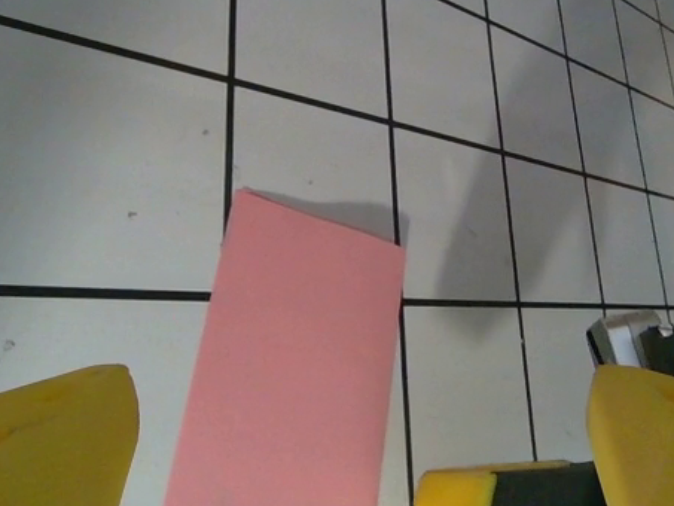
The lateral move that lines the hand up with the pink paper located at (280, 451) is 3.2 cm to the left.
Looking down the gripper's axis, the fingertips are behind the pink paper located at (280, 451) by 10.1 cm.
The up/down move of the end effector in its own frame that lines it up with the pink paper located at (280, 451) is 14.0 cm down.
